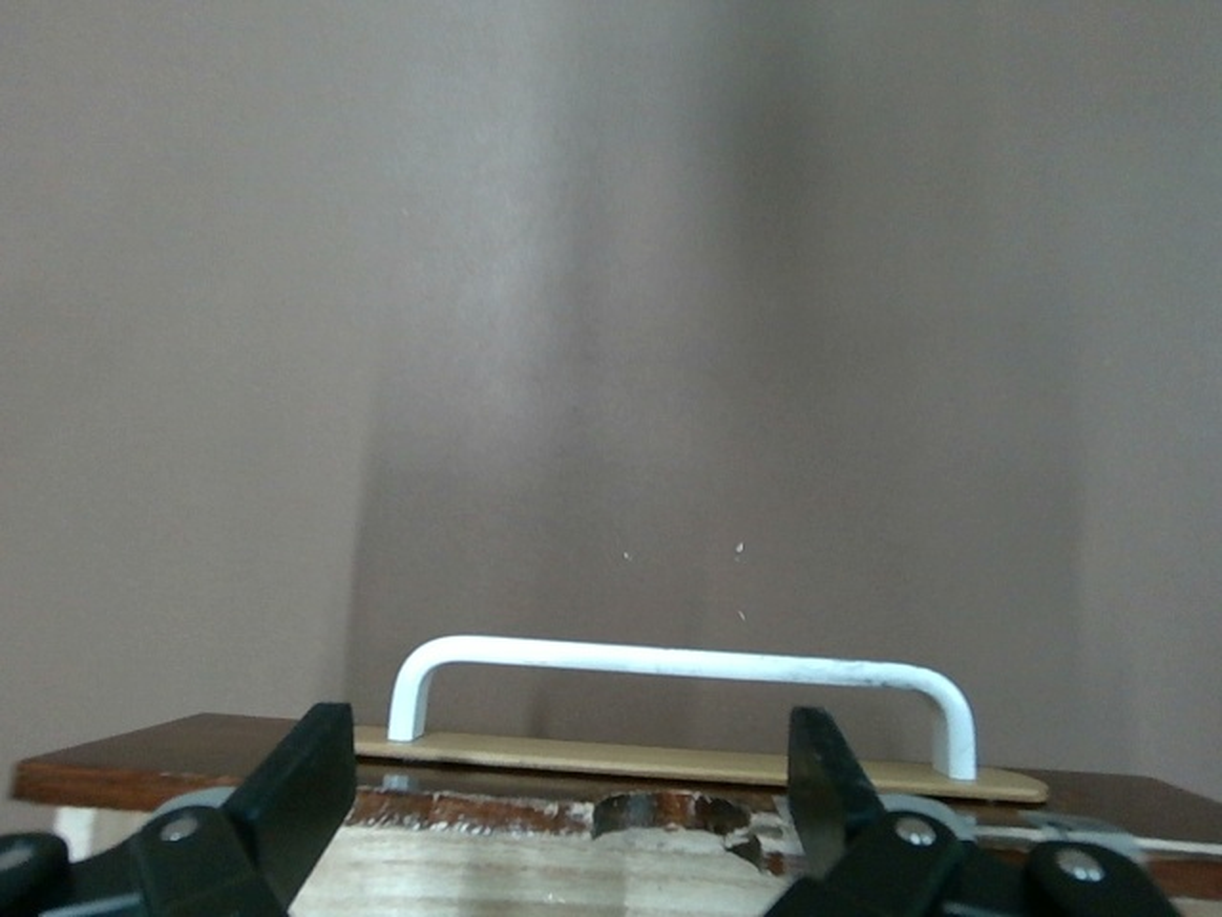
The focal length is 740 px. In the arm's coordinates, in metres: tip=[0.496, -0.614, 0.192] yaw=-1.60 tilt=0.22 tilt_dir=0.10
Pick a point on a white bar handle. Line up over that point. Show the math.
White bar handle: at (493, 650)
Where the gripper would land: (609, 650)
Error right in the image: about -0.027 m
Error up in the image: about 0.017 m
Image right, in the arm's axes = (cos(yaw), sin(yaw)) = (cos(-1.60), sin(-1.60)) = (-0.029, -1.000)
Image up, in the arm's axes = (-sin(yaw), cos(yaw)) = (1.000, -0.029)
Move = error right * image right + error up * image up = -0.027 * (-0.029, -1.000) + 0.017 * (1.000, -0.029) = (0.018, 0.027) m
Target = tip + move = (0.496, -0.614) + (0.018, 0.027) = (0.514, -0.587) m
Length of the move = sqrt(0.018^2 + 0.027^2) = 0.032 m
Lined up to begin with (within 0.02 m)? 0.032 >= 0.02, so no
